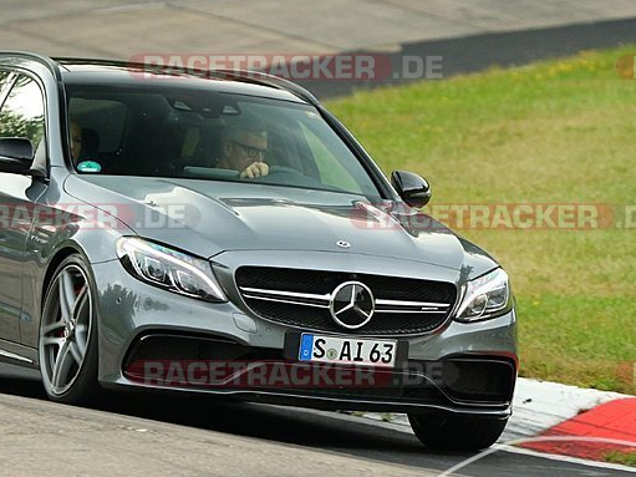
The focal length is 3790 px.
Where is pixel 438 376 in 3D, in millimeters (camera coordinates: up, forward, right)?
(-626, 17191, 547)

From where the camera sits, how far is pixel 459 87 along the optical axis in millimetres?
49804

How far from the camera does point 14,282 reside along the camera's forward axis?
18348 mm

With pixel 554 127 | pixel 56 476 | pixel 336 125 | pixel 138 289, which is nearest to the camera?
pixel 56 476

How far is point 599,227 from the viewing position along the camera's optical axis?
33.5 metres

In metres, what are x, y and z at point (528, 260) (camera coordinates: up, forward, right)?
(-0.18, 30.39, 1.69)

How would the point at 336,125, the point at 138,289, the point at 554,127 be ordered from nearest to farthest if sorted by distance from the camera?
the point at 138,289, the point at 336,125, the point at 554,127

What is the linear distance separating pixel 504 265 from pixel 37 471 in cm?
1640

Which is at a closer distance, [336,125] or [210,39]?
[336,125]

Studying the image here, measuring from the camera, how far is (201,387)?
16.6 metres

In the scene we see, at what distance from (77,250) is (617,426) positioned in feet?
12.6

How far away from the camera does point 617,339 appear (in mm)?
23514

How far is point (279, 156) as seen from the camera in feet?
63.7

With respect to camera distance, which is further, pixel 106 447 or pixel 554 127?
pixel 554 127

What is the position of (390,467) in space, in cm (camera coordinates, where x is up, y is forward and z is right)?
(-94, 1548, 29)

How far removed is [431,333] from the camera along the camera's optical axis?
56.0 feet

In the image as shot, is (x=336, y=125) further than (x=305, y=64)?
No

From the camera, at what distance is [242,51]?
51.5m

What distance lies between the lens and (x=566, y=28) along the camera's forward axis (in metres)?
58.6

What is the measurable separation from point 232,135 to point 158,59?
30.8m

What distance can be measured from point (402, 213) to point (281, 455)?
13.1 feet

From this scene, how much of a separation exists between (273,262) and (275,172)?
8.73 ft

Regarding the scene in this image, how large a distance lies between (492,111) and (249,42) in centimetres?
646
